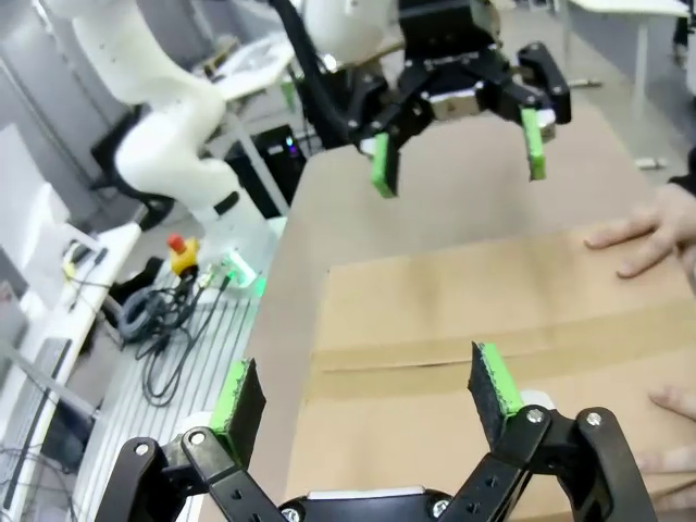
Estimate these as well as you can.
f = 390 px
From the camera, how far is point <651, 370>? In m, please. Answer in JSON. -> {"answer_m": 0.229}
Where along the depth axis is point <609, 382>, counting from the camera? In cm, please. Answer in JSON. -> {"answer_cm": 23.9}
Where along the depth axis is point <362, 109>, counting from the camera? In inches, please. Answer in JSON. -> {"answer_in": 10.4}
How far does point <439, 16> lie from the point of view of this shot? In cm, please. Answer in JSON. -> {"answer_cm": 22.4}
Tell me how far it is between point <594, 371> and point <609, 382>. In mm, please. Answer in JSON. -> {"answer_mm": 15}
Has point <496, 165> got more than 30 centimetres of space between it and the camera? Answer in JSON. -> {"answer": true}
